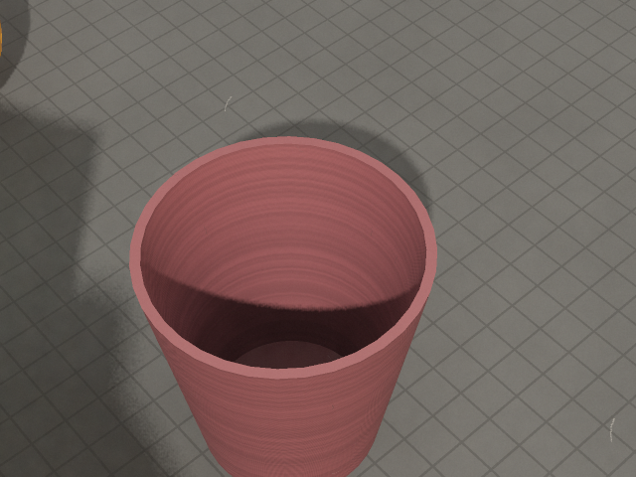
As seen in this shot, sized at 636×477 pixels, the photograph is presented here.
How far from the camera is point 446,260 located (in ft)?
1.43

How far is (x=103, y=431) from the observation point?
39.2 cm

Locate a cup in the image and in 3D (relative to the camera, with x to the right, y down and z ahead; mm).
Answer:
(284, 298), at (-11, 20, 395)

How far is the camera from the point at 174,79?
0.50 m

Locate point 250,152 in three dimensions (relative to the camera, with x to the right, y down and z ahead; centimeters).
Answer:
(-2.0, -2.6, 35.1)

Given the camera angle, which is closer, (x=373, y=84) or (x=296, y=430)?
(x=296, y=430)

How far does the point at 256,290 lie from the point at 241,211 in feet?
0.12

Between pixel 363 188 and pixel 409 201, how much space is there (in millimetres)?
21

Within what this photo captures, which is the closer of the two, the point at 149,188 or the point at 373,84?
the point at 149,188

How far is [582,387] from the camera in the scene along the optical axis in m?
0.40

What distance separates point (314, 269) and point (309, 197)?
31 millimetres

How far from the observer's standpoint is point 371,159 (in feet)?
1.14

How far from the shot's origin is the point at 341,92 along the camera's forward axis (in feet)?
1.61

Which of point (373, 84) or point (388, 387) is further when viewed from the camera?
point (373, 84)

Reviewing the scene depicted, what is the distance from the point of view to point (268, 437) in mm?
335

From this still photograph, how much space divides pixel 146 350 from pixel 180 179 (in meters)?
0.09

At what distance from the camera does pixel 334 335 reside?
401 millimetres

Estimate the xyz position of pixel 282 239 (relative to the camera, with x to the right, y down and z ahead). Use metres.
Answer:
(-0.011, 0.000, 0.377)
